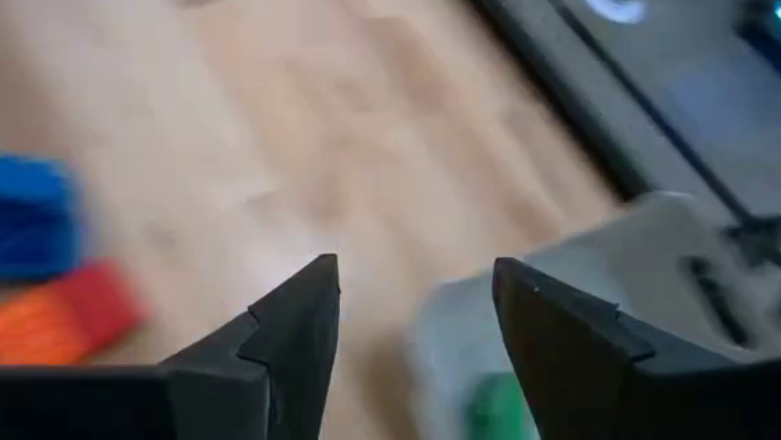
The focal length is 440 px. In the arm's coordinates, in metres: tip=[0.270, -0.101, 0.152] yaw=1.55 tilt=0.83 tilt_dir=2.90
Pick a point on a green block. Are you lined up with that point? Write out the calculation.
Green block: pixel (497, 406)
Going straight down, the gripper lands at: (334, 348)
Gap right in the image: about 0.083 m
Gap up in the image: about -0.030 m
Image right, in the arm's axes = (cos(yaw), sin(yaw)) = (cos(1.55), sin(1.55)) = (0.021, 1.000)
Image up, in the arm's axes = (-sin(yaw), cos(yaw)) = (-1.000, 0.021)
Move = gap right * image right + gap up * image up = 0.083 * (0.021, 1.000) + (-0.030) * (-1.000, 0.021) = (0.032, 0.082) m
Goal = tip + move = (0.270, -0.101) + (0.032, 0.082) = (0.302, -0.019) m
Distance to move = sqrt(0.032^2 + 0.082^2) = 0.088 m
Lined up (within 0.02 m)? 0.088 >= 0.02, so no
